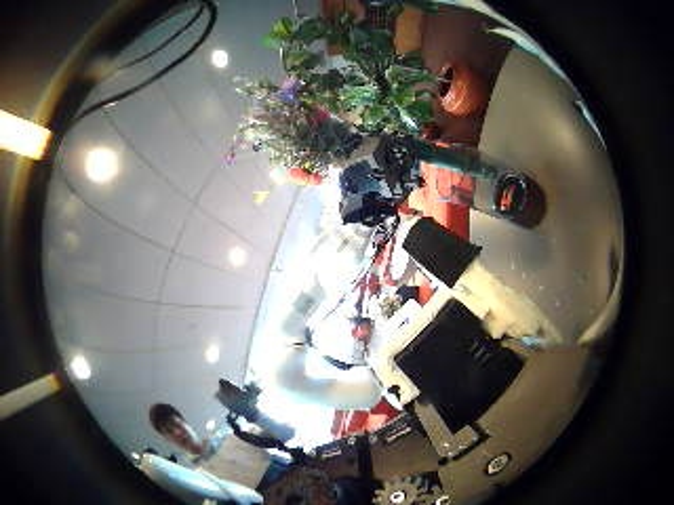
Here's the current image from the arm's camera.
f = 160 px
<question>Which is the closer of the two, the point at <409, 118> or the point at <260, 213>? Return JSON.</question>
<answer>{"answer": "point at <409, 118>"}</answer>
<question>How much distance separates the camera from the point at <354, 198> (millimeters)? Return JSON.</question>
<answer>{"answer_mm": 340}</answer>
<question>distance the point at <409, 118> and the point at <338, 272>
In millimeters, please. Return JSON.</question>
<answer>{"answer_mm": 962}</answer>
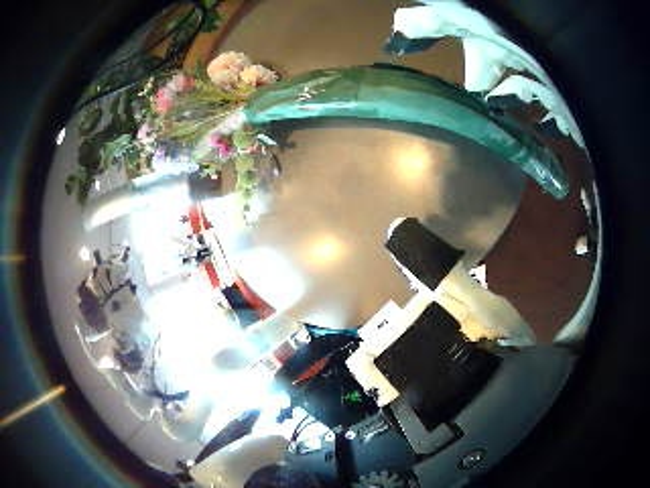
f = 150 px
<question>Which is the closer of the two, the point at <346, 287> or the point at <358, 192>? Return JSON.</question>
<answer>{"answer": "point at <358, 192>"}</answer>
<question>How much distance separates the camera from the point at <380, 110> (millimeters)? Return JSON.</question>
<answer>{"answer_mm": 73}</answer>
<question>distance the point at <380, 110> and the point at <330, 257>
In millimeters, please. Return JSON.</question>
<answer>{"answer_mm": 151}</answer>
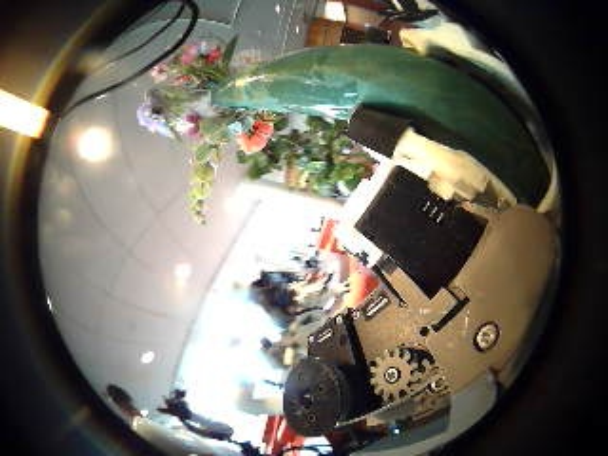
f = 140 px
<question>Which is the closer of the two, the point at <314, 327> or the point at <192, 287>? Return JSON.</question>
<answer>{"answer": "point at <314, 327>"}</answer>
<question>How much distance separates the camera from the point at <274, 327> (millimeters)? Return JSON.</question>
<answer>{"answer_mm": 225}</answer>
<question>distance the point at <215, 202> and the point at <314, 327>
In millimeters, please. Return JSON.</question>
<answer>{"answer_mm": 2924}</answer>
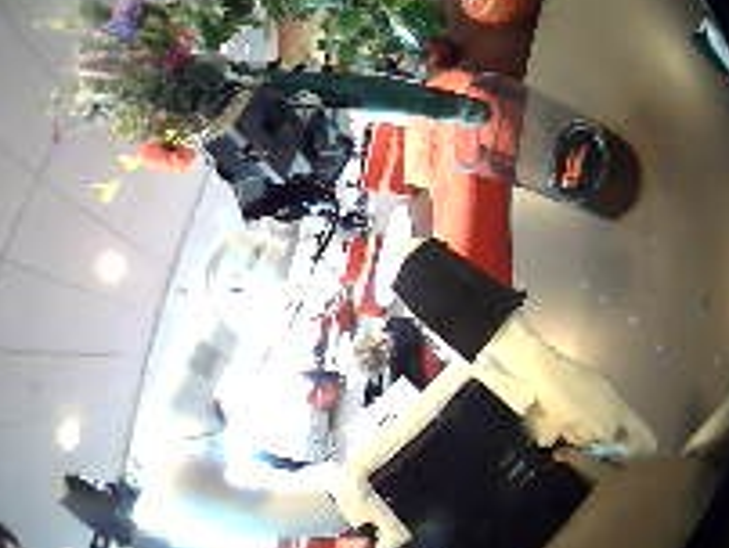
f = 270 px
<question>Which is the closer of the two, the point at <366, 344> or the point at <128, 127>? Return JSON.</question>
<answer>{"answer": "point at <128, 127>"}</answer>
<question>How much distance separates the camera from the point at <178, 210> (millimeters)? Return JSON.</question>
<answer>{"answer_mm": 2604}</answer>
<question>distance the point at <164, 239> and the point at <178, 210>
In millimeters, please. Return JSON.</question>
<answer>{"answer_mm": 439}</answer>
